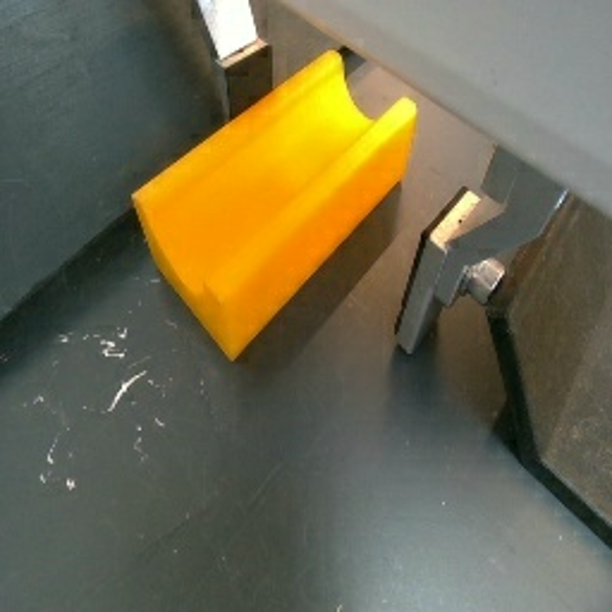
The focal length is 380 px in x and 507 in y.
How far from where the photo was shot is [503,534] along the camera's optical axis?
0.105 m

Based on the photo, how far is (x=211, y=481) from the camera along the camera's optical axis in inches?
4.34

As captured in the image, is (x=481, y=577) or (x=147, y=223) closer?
(x=481, y=577)

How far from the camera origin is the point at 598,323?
0.423 ft

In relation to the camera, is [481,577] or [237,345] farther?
[237,345]

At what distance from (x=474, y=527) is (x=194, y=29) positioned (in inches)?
6.81

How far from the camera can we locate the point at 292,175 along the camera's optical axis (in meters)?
0.141

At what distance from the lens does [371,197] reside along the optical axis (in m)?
0.153

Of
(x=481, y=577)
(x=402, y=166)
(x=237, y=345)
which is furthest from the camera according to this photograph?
(x=402, y=166)

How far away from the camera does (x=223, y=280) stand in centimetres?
10.9

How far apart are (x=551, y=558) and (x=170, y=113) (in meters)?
0.172

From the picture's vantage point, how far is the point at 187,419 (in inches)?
4.66

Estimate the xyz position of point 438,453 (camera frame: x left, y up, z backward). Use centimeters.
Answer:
(-4.3, -3.4, -11.5)

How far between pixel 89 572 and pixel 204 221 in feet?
0.278

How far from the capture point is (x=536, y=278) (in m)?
0.100

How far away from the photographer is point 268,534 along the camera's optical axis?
0.342ft

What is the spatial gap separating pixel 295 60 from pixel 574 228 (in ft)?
0.440

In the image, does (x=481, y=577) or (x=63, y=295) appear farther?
(x=63, y=295)

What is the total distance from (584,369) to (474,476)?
47 mm

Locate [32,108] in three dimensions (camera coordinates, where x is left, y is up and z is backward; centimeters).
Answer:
(9.1, 5.1, -12.7)

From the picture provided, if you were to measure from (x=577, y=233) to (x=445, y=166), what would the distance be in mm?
71

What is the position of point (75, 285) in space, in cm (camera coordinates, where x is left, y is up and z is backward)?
(8.5, 0.7, -14.1)

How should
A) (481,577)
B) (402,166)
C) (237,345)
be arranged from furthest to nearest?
1. (402,166)
2. (237,345)
3. (481,577)
